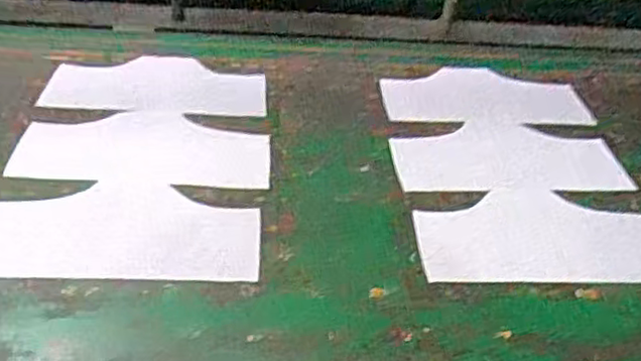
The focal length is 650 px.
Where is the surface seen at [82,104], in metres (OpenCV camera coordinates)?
(-0.340, -0.109, 0.931)

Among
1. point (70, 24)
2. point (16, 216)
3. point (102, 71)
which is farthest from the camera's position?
point (70, 24)

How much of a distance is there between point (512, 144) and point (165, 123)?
493 mm

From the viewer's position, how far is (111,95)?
0.944m

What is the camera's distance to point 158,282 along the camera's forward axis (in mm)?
672

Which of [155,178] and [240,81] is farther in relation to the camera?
[240,81]

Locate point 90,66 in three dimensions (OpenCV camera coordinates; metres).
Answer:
(-0.351, -0.175, 0.996)

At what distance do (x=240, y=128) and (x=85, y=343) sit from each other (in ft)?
1.240

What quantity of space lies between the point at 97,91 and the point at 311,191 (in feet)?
1.225

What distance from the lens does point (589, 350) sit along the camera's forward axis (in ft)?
2.135

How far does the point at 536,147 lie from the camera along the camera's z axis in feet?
3.061

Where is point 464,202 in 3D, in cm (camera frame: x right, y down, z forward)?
(18.2, 2.7, 82.8)

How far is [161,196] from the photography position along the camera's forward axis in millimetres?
779

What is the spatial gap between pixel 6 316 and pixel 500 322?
48.8 cm

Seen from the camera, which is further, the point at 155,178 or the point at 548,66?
the point at 548,66

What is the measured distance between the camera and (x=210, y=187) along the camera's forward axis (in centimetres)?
79.5

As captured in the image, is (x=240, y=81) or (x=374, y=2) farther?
(x=374, y=2)

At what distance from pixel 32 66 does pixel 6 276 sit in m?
0.435

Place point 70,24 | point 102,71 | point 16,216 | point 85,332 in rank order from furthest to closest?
1. point 70,24
2. point 102,71
3. point 16,216
4. point 85,332

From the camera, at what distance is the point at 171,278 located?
0.679 metres

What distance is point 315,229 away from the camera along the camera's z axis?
0.756 m

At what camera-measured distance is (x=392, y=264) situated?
72.3 centimetres

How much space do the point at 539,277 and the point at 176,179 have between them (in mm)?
441
